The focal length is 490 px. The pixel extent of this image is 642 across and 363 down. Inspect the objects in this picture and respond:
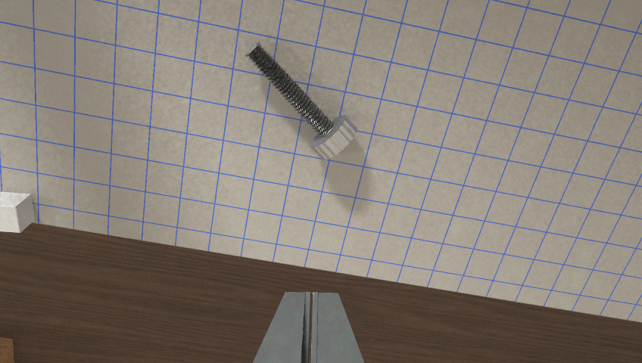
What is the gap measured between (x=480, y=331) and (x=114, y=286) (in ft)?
3.30

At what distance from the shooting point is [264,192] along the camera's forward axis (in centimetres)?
43.8

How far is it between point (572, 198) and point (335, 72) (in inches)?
9.69

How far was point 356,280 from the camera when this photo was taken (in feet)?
4.27

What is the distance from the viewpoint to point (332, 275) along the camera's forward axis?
1292 mm

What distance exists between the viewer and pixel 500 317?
136.0cm

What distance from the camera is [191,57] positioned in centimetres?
38.9

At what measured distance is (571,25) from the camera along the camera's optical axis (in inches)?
15.15

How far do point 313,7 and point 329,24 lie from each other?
18mm

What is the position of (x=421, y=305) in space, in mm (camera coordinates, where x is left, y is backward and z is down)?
(-274, -1338, 340)

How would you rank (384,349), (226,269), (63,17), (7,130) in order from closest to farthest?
(63,17) → (7,130) → (226,269) → (384,349)

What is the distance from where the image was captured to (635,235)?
18.27 inches

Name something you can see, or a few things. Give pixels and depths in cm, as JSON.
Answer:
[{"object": "block", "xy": [15, 212], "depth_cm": 41.2}, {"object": "bolt", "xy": [326, 130], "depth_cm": 39.0}]

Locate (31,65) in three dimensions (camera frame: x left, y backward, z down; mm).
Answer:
(230, -389, -92)

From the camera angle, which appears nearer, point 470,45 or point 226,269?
point 470,45

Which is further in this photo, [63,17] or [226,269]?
[226,269]

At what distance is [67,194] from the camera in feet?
1.43

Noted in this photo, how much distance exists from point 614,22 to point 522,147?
0.12m
